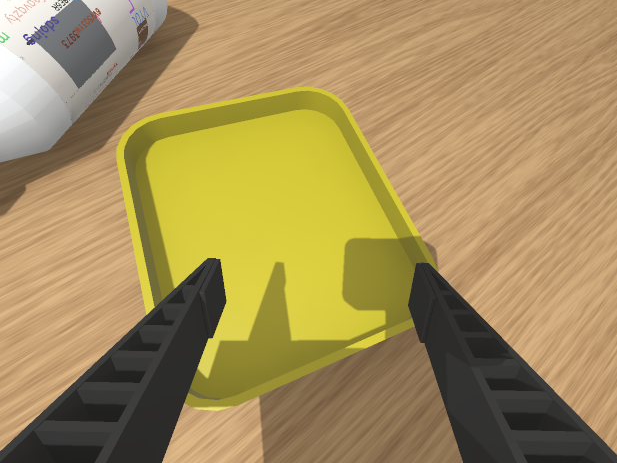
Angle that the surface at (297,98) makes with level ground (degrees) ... 90°
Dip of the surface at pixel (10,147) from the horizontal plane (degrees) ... 76°
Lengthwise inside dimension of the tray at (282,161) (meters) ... 0.146m
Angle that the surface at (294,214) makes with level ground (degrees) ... 0°
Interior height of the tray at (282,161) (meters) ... 0.015m
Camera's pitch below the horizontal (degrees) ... 65°
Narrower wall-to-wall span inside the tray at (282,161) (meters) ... 0.124m
